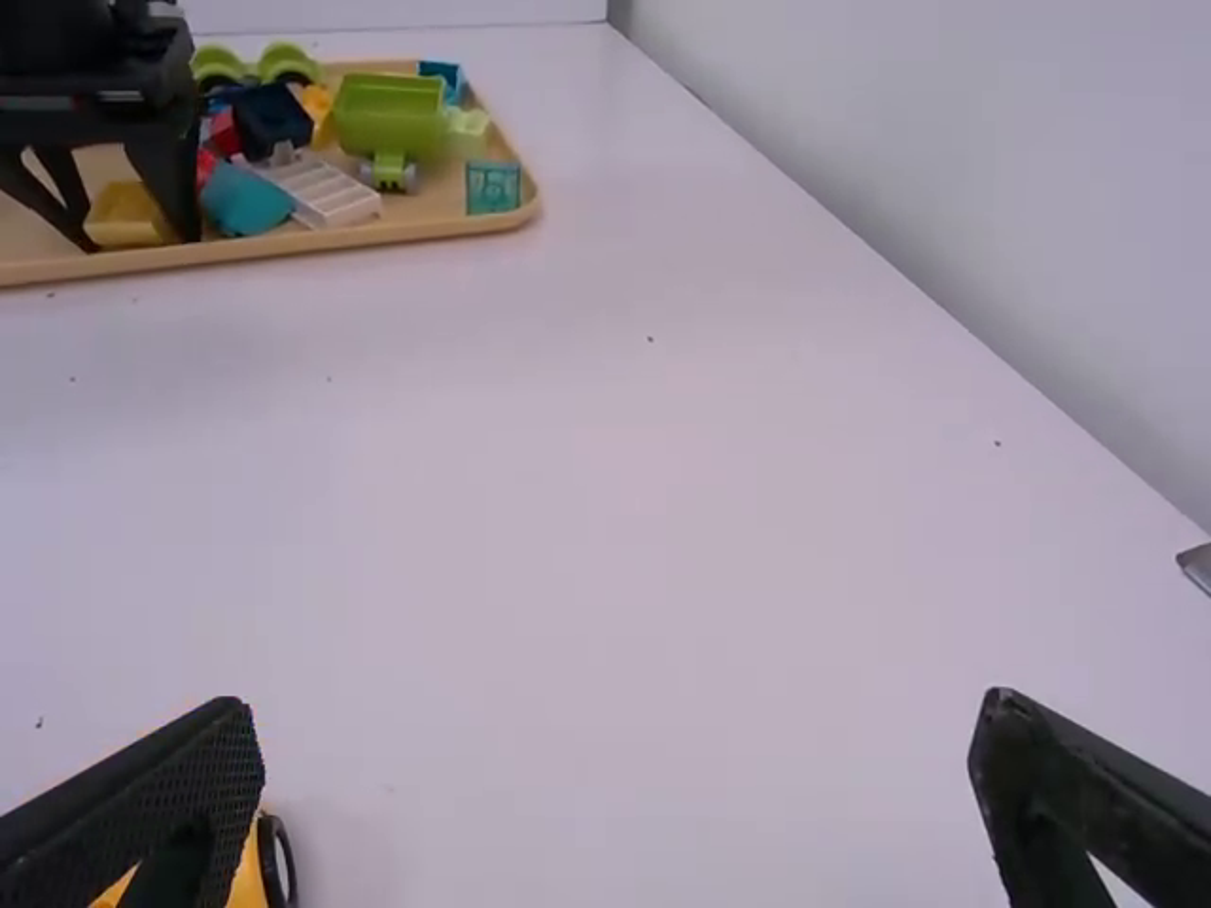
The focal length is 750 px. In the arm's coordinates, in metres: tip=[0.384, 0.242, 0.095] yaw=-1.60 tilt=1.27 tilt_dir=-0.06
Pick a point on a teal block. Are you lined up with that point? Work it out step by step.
Teal block: at (494, 184)
Going straight down, the gripper lands: below the picture
Gap right in the picture ≈ -0.063 m
Gap up in the picture ≈ 0.395 m
Picture right, in the arm's axes = (cos(yaw), sin(yaw)) = (cos(-1.60), sin(-1.60)) = (-0.029, -1.000)
Picture up, in the arm's axes = (-sin(yaw), cos(yaw)) = (1.000, -0.029)
Move = gap right · picture right + gap up · picture up = -0.063 · (-0.029, -1.000) + 0.395 · (1.000, -0.029) = (0.397, 0.052) m
Goal = tip + move = (0.384, 0.242) + (0.397, 0.052) = (0.781, 0.294) m
Distance to move = √(0.397² + 0.052²) = 0.400 m
Lined up (within 0.02 m)? 0.400 ≥ 0.02, so no
